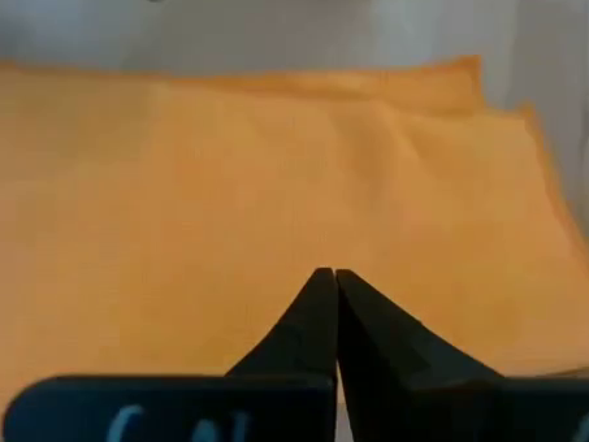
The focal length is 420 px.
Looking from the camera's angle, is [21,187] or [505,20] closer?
[21,187]

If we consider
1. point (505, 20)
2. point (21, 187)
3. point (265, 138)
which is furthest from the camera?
point (505, 20)

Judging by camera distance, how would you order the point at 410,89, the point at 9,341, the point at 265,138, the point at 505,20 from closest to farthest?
the point at 9,341 < the point at 265,138 < the point at 410,89 < the point at 505,20

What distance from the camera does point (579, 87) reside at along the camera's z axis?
0.260 metres

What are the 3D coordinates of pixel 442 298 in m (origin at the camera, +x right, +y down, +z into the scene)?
(0.064, 0.033, 0.182)

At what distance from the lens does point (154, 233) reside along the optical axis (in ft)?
0.563

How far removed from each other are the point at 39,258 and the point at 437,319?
0.161 metres

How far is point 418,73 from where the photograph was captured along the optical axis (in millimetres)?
240

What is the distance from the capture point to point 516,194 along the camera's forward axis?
0.697 feet

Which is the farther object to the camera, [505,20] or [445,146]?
[505,20]

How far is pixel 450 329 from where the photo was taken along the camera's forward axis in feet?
0.576

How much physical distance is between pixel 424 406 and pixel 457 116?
0.212 metres

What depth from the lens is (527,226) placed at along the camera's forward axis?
205 millimetres

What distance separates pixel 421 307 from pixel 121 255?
0.125m

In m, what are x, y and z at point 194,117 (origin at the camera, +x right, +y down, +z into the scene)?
(-0.047, -0.049, 0.199)

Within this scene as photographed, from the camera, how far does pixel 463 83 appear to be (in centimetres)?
24.3

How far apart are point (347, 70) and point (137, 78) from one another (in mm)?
109

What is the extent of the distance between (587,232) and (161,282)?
8.10 inches

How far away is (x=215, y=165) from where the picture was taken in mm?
190

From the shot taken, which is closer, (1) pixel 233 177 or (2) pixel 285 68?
(1) pixel 233 177

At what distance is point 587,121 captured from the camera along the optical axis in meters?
0.248

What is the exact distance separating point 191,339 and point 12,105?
13.2cm

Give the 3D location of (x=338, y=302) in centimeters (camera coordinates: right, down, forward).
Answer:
(0.9, 1.7, 8.9)
